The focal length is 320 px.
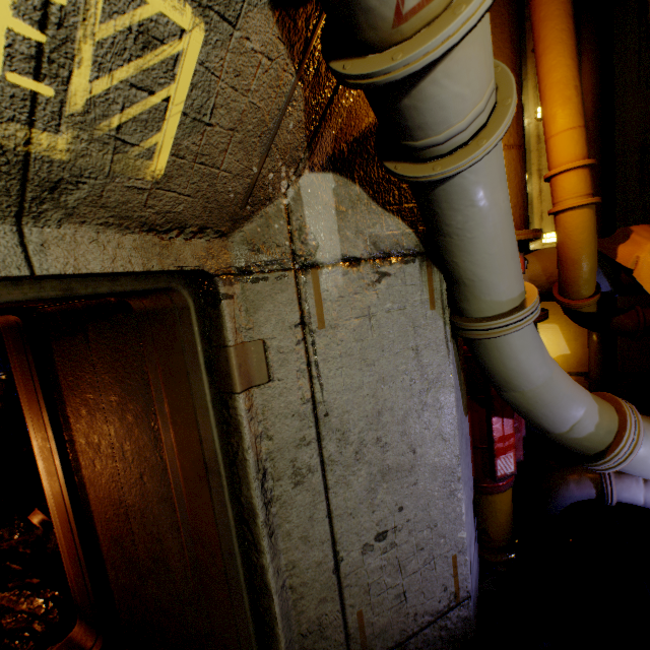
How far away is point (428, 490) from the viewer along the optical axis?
5.93ft

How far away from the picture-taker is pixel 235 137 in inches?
39.4

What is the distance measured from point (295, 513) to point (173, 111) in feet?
5.11

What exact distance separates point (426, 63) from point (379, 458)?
1.57 m

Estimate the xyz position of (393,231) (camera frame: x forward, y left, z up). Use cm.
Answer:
(160, -34, 46)

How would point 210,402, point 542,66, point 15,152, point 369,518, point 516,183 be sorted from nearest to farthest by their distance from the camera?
1. point 15,152
2. point 210,402
3. point 369,518
4. point 542,66
5. point 516,183

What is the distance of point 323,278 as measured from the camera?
1.46 meters

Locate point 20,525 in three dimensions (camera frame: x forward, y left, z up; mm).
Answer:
(3438, 3217, -2122)

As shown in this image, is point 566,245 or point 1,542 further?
point 1,542

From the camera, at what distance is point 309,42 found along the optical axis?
98cm

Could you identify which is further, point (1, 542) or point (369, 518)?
point (1, 542)

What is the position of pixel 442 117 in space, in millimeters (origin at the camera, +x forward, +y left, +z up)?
(951, -343, 608)

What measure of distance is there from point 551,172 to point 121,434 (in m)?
3.32

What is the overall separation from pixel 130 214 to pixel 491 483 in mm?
2909

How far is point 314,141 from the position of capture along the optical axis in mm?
1293

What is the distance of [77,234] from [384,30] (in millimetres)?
884

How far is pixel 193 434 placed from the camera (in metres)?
1.38

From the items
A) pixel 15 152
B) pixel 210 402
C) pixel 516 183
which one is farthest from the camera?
pixel 516 183

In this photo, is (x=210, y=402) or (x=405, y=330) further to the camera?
(x=405, y=330)

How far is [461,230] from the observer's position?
139 centimetres

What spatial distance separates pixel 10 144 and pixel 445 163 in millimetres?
1121

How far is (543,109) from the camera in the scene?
2418mm

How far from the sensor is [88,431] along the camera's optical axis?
1.91 meters
